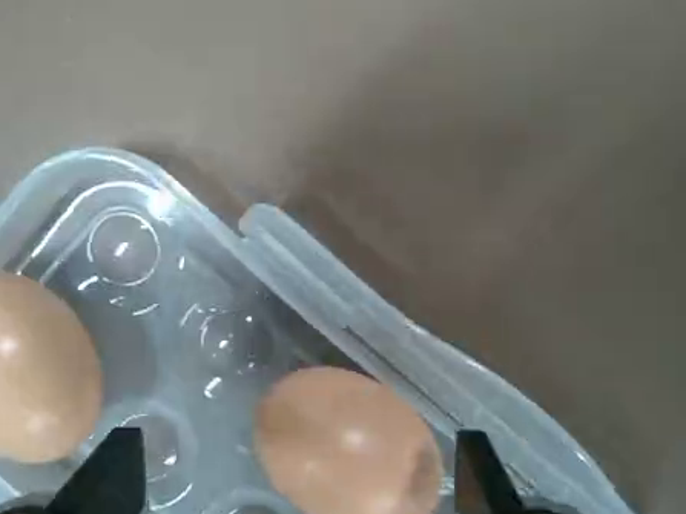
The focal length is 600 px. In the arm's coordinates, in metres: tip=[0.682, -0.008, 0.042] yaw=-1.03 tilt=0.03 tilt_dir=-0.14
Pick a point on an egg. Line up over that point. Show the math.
Egg: pixel (9, 356)
Spot straight below the gripper: (304, 429)
Gap right in the image ≈ -0.079 m
Gap up in the image ≈ 0.022 m
Image right, in the arm's axes = (cos(yaw), sin(yaw)) = (cos(-1.03), sin(-1.03)) = (0.515, -0.857)
Image up, in the arm's axes = (-sin(yaw), cos(yaw)) = (0.857, 0.515)
Move = gap right × image right + gap up × image up = -0.079 × (0.515, -0.857) + 0.022 × (0.857, 0.515) = (-0.022, 0.079) m
Goal = tip + move = (0.682, -0.008) + (-0.022, 0.079) = (0.660, 0.071) m
Distance to move = √((-0.022)² + 0.079²) = 0.082 m
Lined up to begin with (within 0.02 m)? 0.082 ≥ 0.02, so no
